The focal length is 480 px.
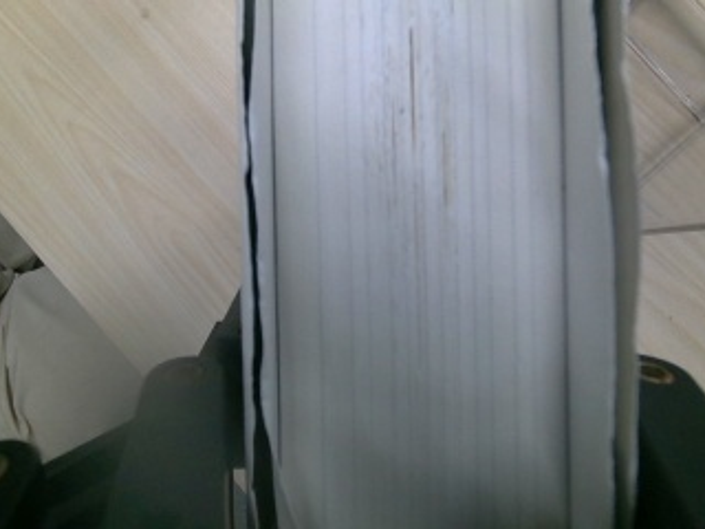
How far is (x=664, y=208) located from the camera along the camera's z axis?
0.27 m

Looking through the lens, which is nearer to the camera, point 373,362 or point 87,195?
point 373,362

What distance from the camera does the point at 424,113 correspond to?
62 millimetres

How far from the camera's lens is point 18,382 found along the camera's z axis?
0.35 m

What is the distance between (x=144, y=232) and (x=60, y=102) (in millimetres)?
98

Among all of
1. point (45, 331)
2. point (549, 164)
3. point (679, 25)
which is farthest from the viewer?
point (45, 331)

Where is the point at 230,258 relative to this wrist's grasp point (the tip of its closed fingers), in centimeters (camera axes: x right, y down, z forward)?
(-8.0, -1.0, 17.5)

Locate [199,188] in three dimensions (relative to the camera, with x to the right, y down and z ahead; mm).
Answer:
(-93, -46, 288)

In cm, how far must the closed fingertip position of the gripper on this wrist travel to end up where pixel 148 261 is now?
22.0

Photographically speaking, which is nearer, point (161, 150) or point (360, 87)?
point (360, 87)

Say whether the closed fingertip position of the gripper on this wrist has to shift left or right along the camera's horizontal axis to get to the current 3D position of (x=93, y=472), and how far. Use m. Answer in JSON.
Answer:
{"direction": "left", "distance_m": 0.041}

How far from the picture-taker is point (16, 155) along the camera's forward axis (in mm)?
293

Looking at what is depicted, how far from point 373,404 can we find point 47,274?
438mm

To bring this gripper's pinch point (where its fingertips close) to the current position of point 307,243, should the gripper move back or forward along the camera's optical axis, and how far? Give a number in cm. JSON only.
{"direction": "back", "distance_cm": 4.9}

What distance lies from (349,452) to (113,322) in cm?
26.9

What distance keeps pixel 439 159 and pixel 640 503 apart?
0.165 feet

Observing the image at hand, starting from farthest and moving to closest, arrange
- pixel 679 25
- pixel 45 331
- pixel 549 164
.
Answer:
1. pixel 45 331
2. pixel 679 25
3. pixel 549 164

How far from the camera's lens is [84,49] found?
29.1 cm

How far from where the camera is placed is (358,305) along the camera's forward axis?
0.06 meters

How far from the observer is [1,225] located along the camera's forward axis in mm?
398

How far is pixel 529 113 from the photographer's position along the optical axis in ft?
0.20

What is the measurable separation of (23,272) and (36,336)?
4.15 inches

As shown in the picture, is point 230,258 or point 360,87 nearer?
point 360,87

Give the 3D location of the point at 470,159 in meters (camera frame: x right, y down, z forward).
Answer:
(0.015, -0.013, 0.062)

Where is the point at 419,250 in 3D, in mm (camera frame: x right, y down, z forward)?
(9, -2, 63)

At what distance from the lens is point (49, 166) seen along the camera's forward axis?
11.51 inches

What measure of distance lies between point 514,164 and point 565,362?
0.086 feet
